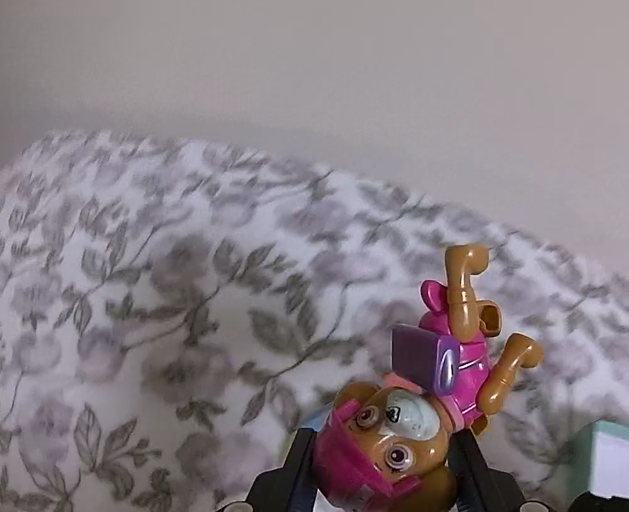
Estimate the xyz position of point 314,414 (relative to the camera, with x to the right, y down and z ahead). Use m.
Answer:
(-0.002, 0.103, 0.240)

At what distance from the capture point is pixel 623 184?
1.062ft

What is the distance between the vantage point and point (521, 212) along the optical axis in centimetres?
39.5

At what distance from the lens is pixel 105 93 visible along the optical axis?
1.756 ft

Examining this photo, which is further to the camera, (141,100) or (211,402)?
(141,100)

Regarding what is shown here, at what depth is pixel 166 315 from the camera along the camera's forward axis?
30.7 centimetres

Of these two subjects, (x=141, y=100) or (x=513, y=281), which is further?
(x=141, y=100)

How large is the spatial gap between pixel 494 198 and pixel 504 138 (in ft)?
0.24

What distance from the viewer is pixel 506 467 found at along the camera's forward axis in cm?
21.7

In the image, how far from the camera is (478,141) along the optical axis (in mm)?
380

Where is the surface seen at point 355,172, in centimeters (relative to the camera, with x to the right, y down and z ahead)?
(4.7, -10.2, 46.2)

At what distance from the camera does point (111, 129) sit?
568 millimetres

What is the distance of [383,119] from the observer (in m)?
0.41

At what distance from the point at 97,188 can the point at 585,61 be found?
0.56m

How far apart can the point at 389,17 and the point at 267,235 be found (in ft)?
0.84

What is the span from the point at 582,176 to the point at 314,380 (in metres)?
0.35

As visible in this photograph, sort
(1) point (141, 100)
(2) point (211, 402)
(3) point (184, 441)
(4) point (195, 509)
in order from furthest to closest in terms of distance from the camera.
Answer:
(1) point (141, 100) > (2) point (211, 402) > (3) point (184, 441) > (4) point (195, 509)

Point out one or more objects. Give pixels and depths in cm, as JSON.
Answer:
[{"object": "flowered bedspread", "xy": [99, 349], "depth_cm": 28.3}]
